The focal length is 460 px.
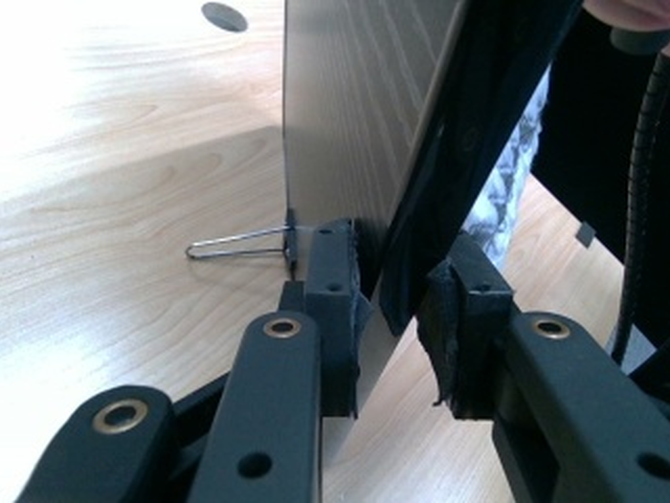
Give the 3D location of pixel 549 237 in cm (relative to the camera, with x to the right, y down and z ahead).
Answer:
(24.7, -1.6, 51.7)

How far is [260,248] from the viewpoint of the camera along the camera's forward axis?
33.5 centimetres

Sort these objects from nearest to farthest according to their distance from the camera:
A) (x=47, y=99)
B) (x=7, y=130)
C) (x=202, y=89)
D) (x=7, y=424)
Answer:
(x=7, y=424), (x=7, y=130), (x=47, y=99), (x=202, y=89)

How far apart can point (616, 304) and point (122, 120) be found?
527 millimetres

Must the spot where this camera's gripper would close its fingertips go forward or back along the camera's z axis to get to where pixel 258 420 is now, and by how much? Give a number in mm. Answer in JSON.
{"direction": "back", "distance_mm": 55}

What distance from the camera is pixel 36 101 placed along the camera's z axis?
0.321 m

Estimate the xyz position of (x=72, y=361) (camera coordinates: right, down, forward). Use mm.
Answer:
(-138, 58, 240)

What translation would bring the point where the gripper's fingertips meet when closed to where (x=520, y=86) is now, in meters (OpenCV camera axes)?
(0.010, -0.021, -0.058)

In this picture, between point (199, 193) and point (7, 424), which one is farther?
point (199, 193)

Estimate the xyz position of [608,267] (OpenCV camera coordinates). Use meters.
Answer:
(0.330, 0.019, 0.540)

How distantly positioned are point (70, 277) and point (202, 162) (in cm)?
13.5

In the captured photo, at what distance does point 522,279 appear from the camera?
1.477 feet

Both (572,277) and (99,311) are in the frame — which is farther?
(572,277)

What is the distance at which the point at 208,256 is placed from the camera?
311mm

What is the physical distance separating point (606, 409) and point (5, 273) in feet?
0.951

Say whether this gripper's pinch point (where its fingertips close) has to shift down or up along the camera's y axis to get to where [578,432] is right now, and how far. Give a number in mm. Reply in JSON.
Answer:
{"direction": "down", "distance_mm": 18}

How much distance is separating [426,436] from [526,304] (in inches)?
7.46

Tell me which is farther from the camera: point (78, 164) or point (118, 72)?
point (118, 72)

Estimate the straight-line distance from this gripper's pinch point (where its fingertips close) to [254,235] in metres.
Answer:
0.238

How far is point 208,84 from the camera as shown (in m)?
0.410

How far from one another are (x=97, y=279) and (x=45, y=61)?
19.3 cm

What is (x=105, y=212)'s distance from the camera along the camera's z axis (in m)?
0.296

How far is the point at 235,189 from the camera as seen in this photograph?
0.355 metres

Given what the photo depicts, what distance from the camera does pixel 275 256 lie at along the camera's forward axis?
33.6cm

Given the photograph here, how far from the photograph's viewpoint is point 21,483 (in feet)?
0.672

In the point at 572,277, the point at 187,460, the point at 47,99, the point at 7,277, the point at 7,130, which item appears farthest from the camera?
the point at 572,277

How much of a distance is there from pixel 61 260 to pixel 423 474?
25.9cm
